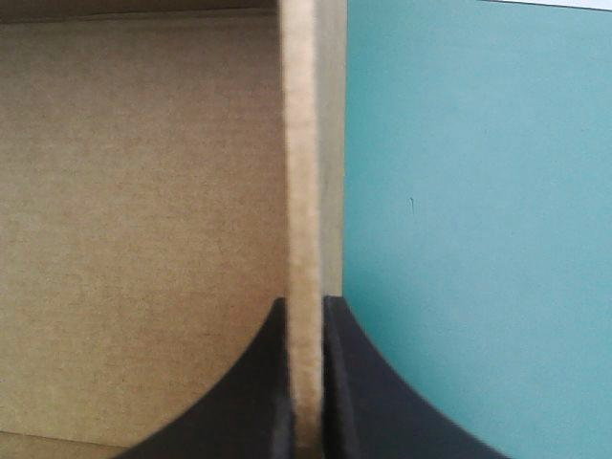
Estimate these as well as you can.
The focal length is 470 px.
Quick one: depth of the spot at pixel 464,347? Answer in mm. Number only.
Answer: 365
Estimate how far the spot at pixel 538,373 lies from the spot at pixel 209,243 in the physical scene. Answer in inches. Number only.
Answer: 11.3
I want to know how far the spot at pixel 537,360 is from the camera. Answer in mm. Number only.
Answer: 352
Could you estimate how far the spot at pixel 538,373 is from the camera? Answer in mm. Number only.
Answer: 349
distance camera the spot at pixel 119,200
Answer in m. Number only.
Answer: 0.187
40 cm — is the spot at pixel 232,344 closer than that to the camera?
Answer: Yes
